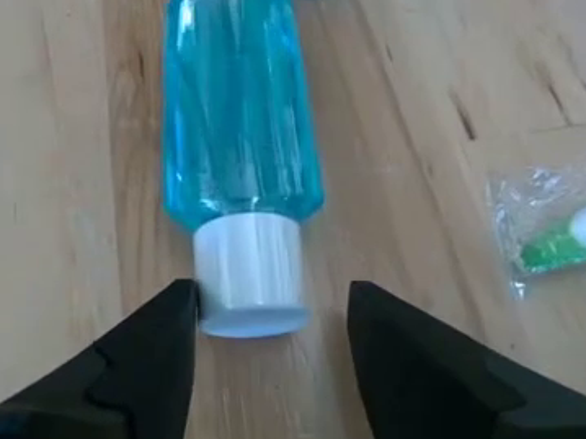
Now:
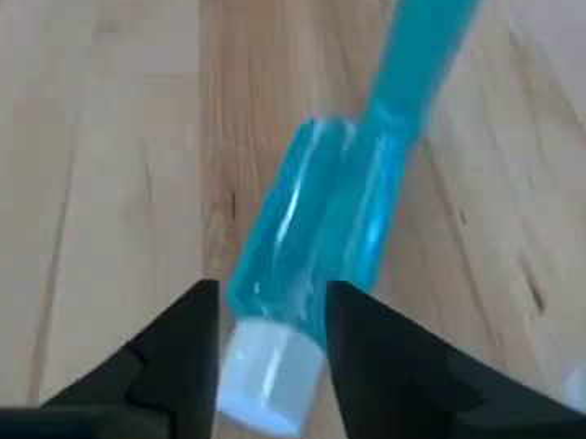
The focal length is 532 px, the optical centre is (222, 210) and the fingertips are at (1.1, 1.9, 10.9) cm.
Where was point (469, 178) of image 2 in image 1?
[396, 18]
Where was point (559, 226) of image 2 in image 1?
[490, 56]
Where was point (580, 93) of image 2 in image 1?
out of view
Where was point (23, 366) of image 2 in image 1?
out of view
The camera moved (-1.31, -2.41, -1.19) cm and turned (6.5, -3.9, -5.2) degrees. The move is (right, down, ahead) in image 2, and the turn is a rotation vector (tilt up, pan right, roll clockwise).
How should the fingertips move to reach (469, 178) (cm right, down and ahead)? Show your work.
In image 1: (396, 18)
Lens distortion: small
Without the rotation = (396, 18) rotated by (-6.5, 3.9, 5.2) degrees = (445, 98)
Shift in y = 98 - 178 = -80 px
Pixels from centre = 98 - 210 = -112 px
Depth = (focal length * move down - pixels from centre * move ahead) / shift = (532 * (-2.41) - (-112) * (-1.19)) / (-80) = (-1282.12 - 133.28) / (-80) = -1415.4 / (-80) = 17.7 cm
Right of the camera = (x - centre x) * depth / focal length = (469 - 222) * 17.7 / 532 = 8.2 cm
Down from the camera = (y - centre y) * depth / focal length = (178 - 210) * 17.7 / 532 = -1.1 cm
From the fingertips = (right, down, depth) - fingertips = (8.2, -1.1, 17.7) - (1.1, 1.9, 10.9) = (7.1, -3.0, 6.8) cm
Between the fingers? no
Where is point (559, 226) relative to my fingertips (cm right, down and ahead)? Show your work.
In image 1: (490, 56)
Lens distortion: small
Without the rotation = (490, 56) rotated by (-6.5, 3.9, 5.2) degrees = (540, 142)
Shift in y = 142 - 226 = -84 px
Pixels from centre = 142 - 210 = -68 px
Depth = (focal length * move down - pixels from centre * move ahead) / shift = (532 * (-2.41) - (-68) * (-1.19)) / (-84) = (-1282.12 - 80.92) / (-84) = -1363.04 / (-84) = 16.2 cm
Right of the camera = (x - centre x) * depth / focal length = (559 - 222) * 16.2 / 532 = 10.3 cm
Down from the camera = (y - centre y) * depth / focal length = (226 - 210) * 16.2 / 532 = 0.5 cm
From the fingertips = (right, down, depth) - fingertips = (10.3, 0.5, 16.2) - (1.1, 1.9, 10.9) = (9.2, -1.4, 5.3) cm
Between the fingers? no
